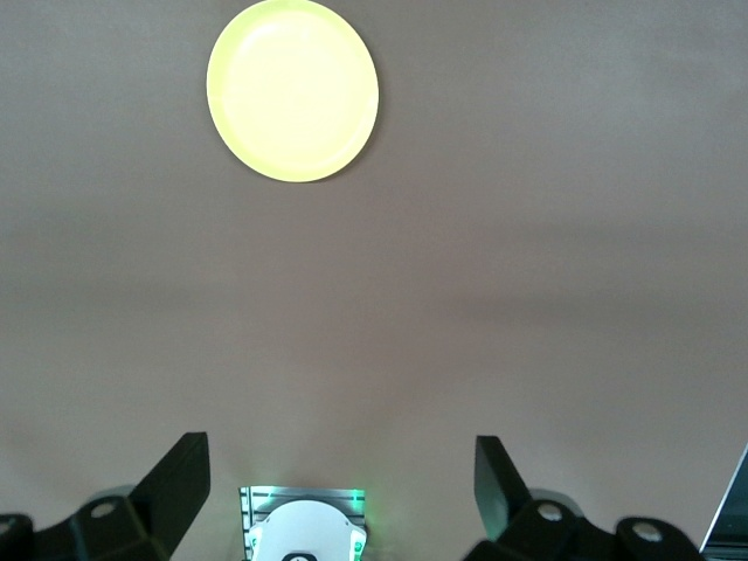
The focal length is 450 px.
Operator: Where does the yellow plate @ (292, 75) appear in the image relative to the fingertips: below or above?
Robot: Above.
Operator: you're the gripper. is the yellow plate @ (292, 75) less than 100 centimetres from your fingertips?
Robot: Yes.
